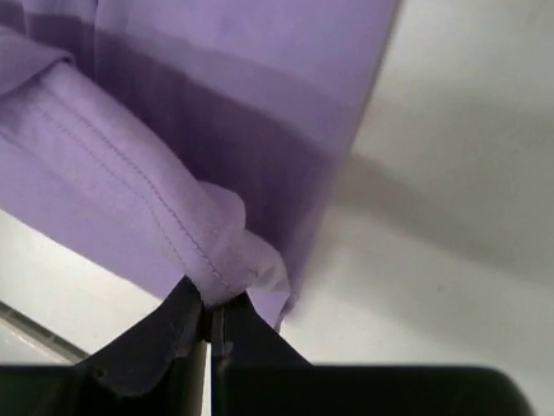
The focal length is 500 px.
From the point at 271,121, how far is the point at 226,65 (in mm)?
27

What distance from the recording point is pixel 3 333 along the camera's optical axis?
1.547 ft

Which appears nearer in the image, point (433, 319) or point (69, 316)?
point (433, 319)

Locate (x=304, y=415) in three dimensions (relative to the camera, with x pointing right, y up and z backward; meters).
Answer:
(0.002, -0.013, -0.032)

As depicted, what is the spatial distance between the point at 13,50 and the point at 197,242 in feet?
0.321

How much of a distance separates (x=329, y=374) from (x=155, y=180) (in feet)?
0.403

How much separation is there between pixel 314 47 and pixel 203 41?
4.4 cm

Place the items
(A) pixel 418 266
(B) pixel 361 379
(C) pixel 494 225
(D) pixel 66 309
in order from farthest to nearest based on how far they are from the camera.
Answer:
(D) pixel 66 309
(A) pixel 418 266
(C) pixel 494 225
(B) pixel 361 379

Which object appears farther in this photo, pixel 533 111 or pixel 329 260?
pixel 329 260

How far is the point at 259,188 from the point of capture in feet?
0.705

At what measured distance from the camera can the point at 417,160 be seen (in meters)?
0.179

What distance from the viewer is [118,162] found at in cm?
15.7

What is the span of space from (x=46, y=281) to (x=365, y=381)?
1.249 feet

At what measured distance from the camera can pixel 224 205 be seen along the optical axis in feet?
0.510

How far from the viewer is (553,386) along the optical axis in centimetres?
21.0

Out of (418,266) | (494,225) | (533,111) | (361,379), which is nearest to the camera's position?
(361,379)

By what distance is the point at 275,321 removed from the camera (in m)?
0.253

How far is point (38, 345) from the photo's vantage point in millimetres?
448

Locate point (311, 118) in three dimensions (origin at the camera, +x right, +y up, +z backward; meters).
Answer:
(0.013, 0.033, -0.187)

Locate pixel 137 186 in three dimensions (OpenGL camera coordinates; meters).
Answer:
(-0.043, 0.007, -0.153)

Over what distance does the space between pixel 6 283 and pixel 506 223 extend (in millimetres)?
386

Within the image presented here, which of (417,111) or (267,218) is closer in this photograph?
(417,111)

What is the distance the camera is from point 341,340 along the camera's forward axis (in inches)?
9.93
